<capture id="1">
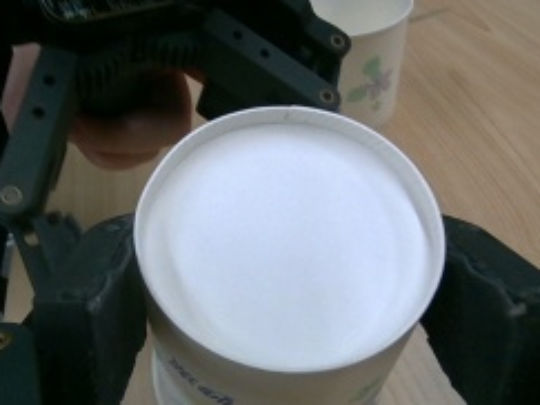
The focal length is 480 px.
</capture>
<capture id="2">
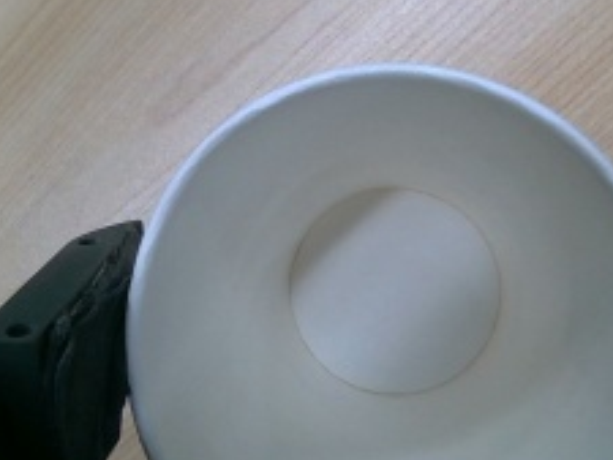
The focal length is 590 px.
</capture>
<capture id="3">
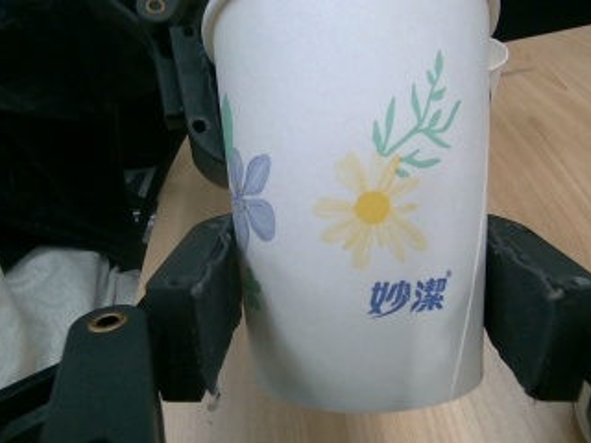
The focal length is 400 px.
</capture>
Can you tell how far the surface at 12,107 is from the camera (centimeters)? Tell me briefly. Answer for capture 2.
The surface at 12,107 sits 16.6 cm from the camera.

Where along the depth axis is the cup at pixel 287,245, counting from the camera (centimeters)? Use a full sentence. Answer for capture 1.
By my estimate, the cup at pixel 287,245 is 8.6 cm from the camera.

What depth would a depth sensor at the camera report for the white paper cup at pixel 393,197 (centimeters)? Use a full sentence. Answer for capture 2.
The camera is separated from the white paper cup at pixel 393,197 by 14.6 cm.

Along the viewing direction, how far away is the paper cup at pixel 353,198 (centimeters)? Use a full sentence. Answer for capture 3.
The range from the camera to the paper cup at pixel 353,198 is 7.3 cm.

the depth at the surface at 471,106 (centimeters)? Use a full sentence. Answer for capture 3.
Seen from the camera, the surface at 471,106 lies at a depth of 7.4 cm.

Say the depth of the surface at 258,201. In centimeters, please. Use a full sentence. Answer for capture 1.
The distance between the lens and the surface at 258,201 is 9.1 cm.

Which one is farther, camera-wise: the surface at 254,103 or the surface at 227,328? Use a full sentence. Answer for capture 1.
Between the surface at 254,103 and the surface at 227,328, the object deeper in the scene is the surface at 254,103.

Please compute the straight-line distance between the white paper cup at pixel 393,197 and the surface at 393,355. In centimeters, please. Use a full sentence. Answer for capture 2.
Measured in 3D, the distance from the white paper cup at pixel 393,197 to the surface at 393,355 is 4.0 cm.

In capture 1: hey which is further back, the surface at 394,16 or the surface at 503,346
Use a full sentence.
Out of the surface at 394,16 and the surface at 503,346, the one further from the camera is the surface at 394,16.

